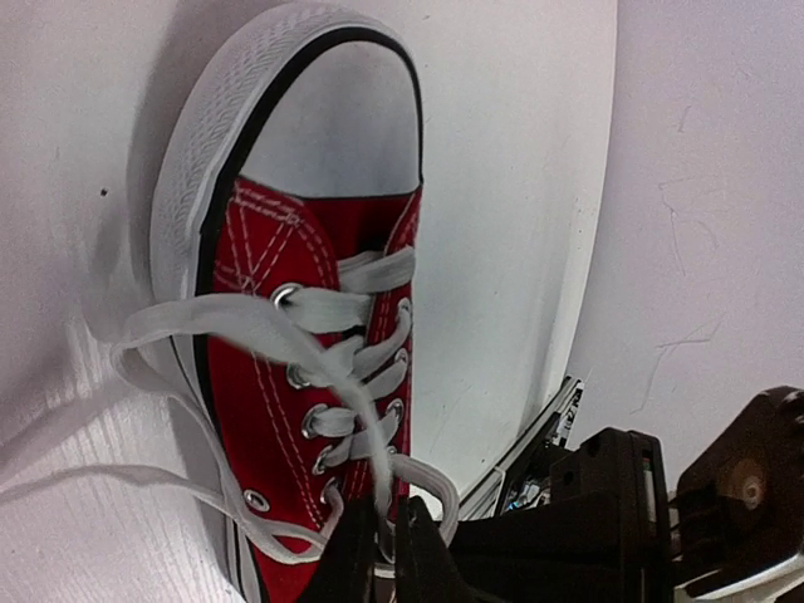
In the gripper's frame, the shoe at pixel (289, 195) sits relative to its pointing line, up or down, at 7 cm up.
The distance from the camera to the shoe is 9 cm.
To be in line with the shoe, the fingertips should slide 2 cm to the left.
